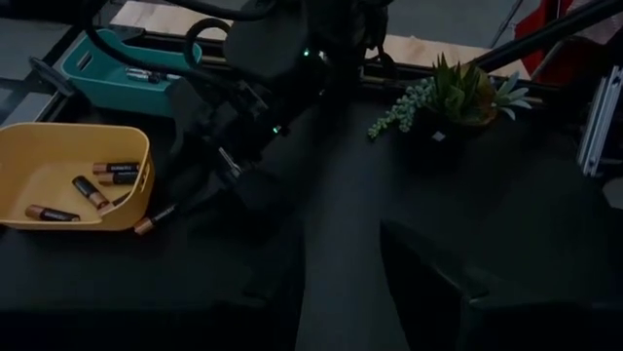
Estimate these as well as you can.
In a left-to-right scan of the image, is the copper-ended battery at pixel column 115, row 167 met after or before the midpoint? Format: JSON
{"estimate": "before"}

If the image were rotated 180 degrees, which side would the copper-ended battery at pixel column 115, row 167 be on, right or left? Format: JSON
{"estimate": "right"}

